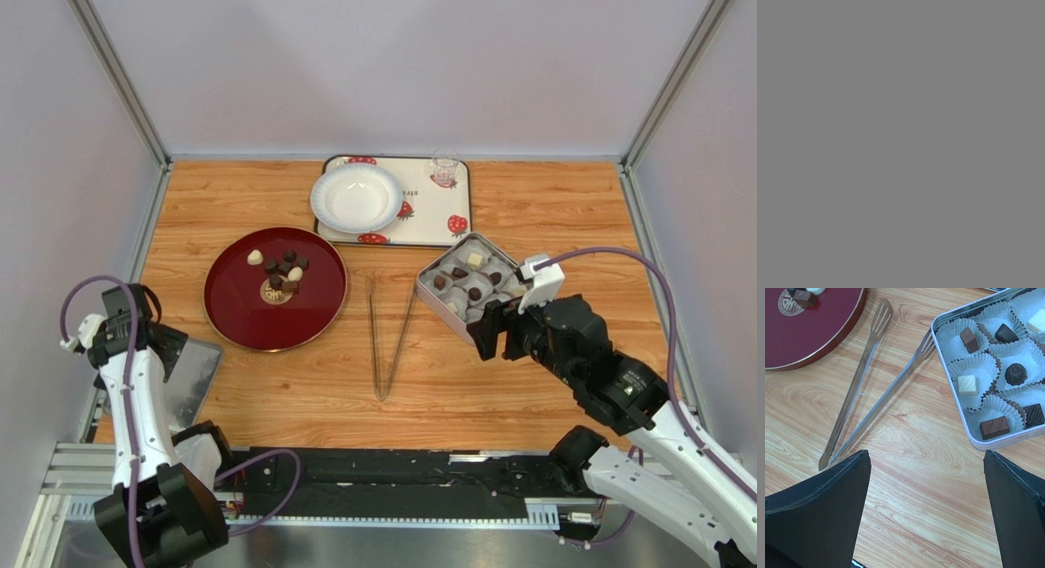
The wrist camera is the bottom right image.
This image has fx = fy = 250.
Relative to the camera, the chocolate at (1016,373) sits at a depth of 321 mm.
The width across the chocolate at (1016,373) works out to 27 mm.
